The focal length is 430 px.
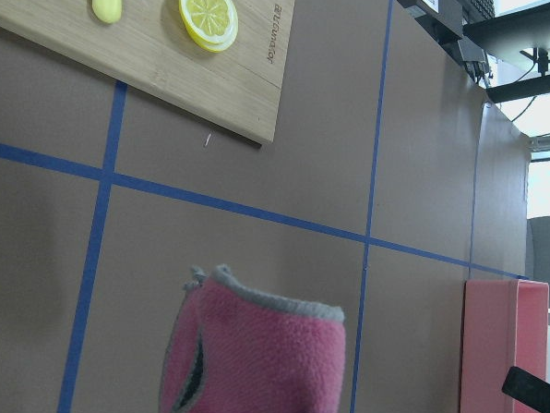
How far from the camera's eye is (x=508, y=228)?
3.528ft

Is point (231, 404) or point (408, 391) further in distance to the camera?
point (408, 391)

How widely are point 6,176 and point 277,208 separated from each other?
0.270 meters

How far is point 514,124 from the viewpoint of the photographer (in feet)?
3.957

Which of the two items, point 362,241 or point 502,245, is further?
point 502,245

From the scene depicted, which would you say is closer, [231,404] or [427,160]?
[231,404]

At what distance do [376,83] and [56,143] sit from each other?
47.7 cm

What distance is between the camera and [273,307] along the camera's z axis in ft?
0.473

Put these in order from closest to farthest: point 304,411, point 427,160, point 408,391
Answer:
point 304,411 < point 408,391 < point 427,160

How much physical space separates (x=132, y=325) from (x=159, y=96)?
201mm

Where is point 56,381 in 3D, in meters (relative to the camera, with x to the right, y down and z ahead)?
(-0.164, 0.131, 0.323)

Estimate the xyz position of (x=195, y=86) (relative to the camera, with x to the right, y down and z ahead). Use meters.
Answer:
(-0.074, -0.111, 0.401)

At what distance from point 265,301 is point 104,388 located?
0.883ft

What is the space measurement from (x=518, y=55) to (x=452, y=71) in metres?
0.213

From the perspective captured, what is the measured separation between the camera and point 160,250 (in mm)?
388

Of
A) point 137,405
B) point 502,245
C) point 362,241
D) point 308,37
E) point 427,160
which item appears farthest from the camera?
point 502,245

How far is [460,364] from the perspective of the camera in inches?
33.33

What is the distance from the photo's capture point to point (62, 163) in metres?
0.332

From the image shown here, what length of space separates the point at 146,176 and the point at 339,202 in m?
0.282

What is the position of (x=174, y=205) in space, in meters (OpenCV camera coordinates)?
(-0.093, -0.001, 0.400)

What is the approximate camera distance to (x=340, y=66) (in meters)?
0.588

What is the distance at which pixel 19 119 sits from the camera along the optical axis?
31.2 centimetres

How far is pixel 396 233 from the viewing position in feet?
2.244
